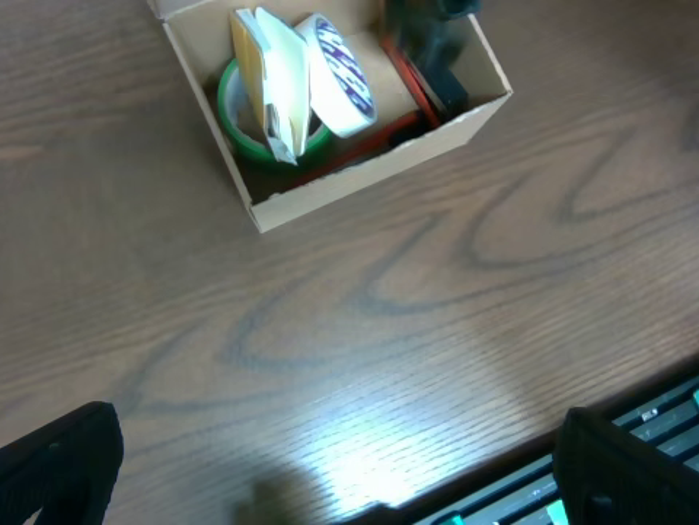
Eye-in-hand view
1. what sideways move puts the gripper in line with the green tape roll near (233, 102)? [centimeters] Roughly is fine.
Just about 8 cm to the left.
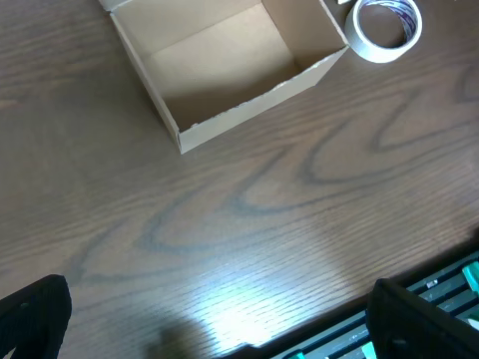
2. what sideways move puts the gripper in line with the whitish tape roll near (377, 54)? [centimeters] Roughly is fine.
Just about 20 cm to the right.
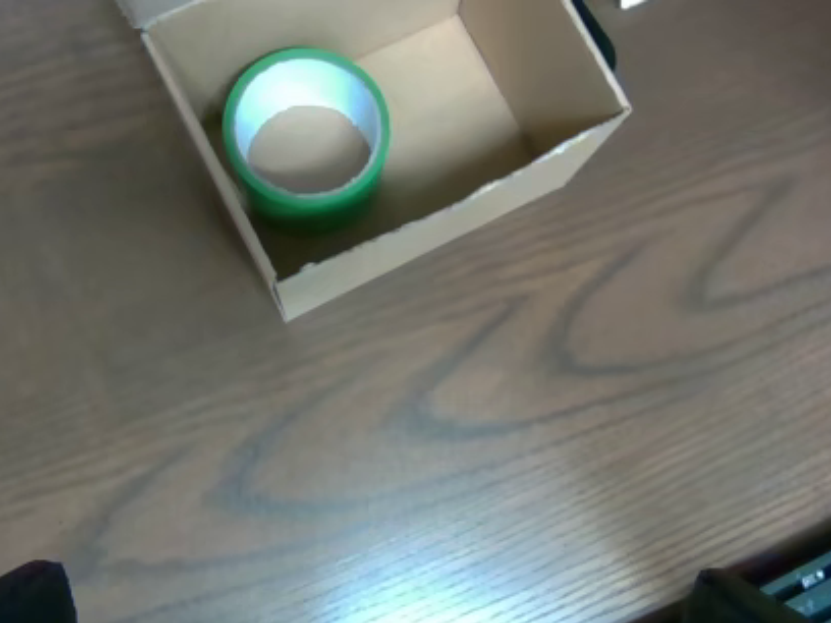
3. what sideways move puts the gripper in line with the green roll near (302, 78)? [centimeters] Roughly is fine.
Just about 4 cm to the left.
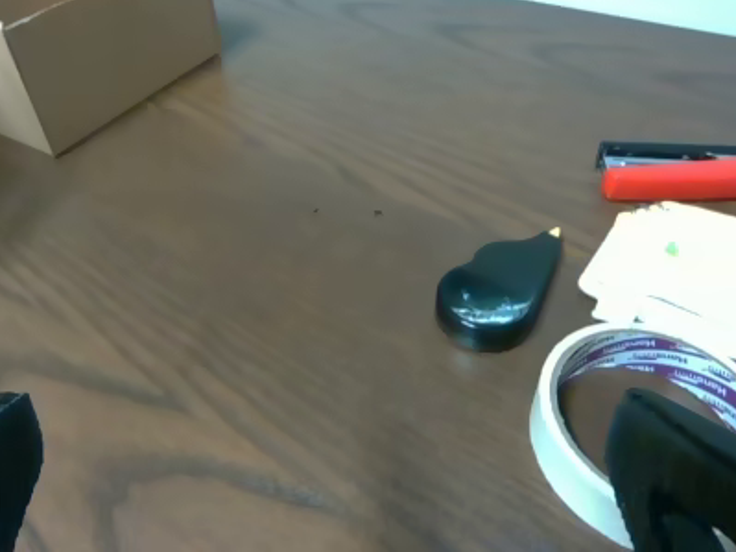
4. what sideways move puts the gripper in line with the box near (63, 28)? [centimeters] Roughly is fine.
Just about 17 cm to the left.
